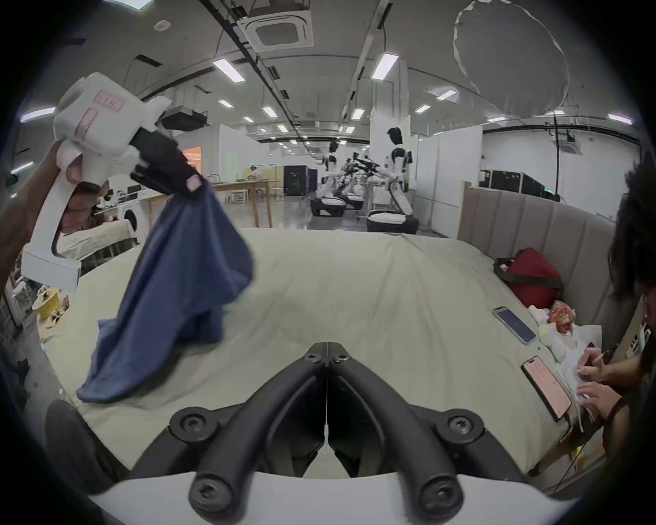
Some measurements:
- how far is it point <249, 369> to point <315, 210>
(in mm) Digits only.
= 3699
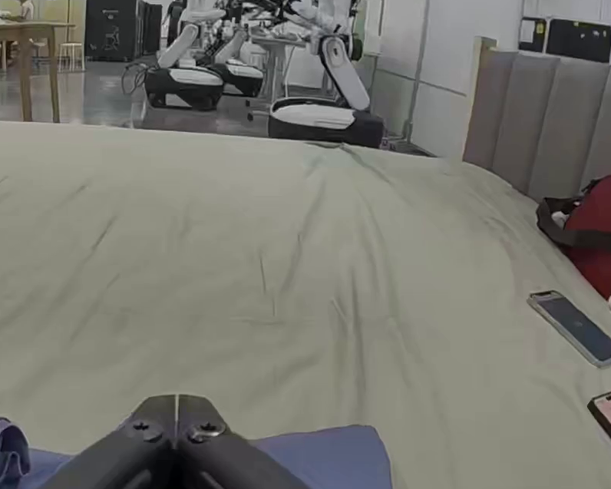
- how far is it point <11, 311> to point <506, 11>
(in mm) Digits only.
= 3044
